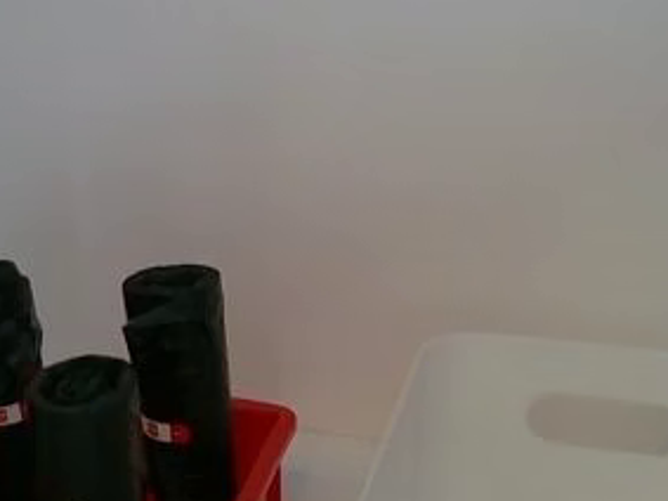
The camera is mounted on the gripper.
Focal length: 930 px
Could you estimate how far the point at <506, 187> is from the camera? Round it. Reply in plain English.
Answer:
The scene depth at the point at <506, 187> is 21in.
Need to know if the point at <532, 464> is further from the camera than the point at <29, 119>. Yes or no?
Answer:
no
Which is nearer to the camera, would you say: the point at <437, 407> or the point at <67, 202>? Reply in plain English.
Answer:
Of the point at <437, 407> and the point at <67, 202>, the lower depth value goes to the point at <437, 407>.
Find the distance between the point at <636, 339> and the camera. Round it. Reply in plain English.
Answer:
Measured from the camera, the point at <636, 339> is 22in away.
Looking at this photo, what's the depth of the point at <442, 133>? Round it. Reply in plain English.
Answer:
The point at <442, 133> appears at a camera distance of 21in.
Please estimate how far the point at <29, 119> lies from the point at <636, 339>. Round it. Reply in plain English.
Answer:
The distance from the point at <29, 119> to the point at <636, 339> is 16in.
